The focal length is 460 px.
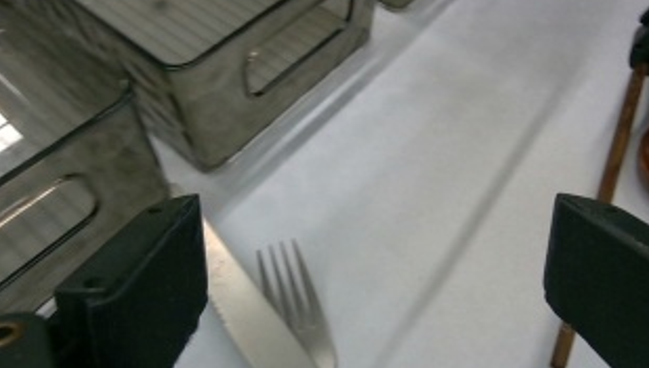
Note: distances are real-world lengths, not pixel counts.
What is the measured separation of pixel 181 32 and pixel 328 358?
225mm

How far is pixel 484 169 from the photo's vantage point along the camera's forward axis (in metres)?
0.26

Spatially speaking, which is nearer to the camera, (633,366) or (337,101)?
(633,366)

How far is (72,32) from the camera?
0.22m

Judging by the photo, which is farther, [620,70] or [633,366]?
[620,70]

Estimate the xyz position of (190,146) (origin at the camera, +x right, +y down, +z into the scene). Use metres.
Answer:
(-0.067, -0.019, 0.230)

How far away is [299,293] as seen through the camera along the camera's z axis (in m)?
0.21

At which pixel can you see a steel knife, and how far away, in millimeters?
(253, 339), 188 millimeters

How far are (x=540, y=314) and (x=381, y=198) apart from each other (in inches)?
3.76

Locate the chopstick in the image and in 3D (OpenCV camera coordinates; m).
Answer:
(616, 165), at (0.167, -0.011, 0.253)

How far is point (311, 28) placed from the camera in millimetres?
308

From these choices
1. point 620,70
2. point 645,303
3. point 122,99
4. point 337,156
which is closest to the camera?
point 645,303

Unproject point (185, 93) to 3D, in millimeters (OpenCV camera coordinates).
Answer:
(-58, -38, 194)

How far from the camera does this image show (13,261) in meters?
0.21

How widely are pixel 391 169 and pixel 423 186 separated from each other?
0.064ft

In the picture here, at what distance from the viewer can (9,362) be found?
0.186ft

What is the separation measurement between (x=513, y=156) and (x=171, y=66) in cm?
18.9

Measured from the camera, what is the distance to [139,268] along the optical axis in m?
0.07

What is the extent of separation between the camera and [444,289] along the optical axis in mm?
217
